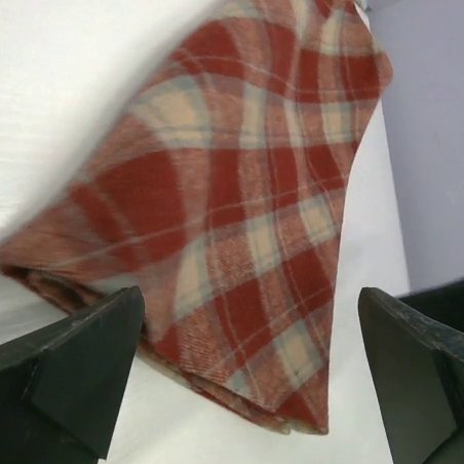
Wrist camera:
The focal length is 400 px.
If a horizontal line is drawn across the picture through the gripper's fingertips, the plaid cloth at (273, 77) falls above it.
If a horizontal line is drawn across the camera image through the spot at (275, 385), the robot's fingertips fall above it.
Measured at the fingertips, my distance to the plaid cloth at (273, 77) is 208 millimeters.
